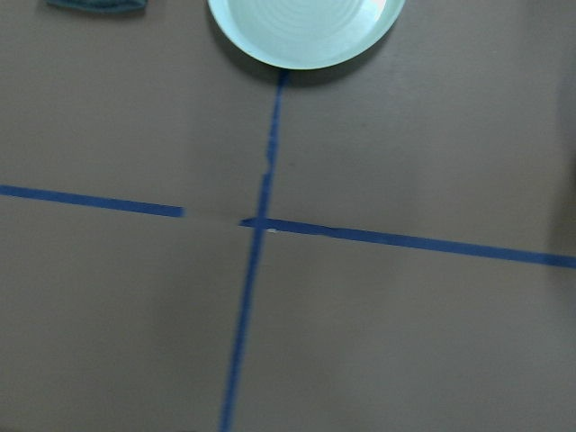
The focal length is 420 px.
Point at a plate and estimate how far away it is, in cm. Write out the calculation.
Position in the image: (286, 33)
Endpoints: (226, 34), (383, 34)
Size in pixels = 383 - 226 = 157 px
Real size ~ 14.3 cm
Distance = focal length * real size / size in pixels = 420 * 14.3 / 157 = 38.3 cm
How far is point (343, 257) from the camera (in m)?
0.374
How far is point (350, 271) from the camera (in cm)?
37.3
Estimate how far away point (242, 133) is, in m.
0.390
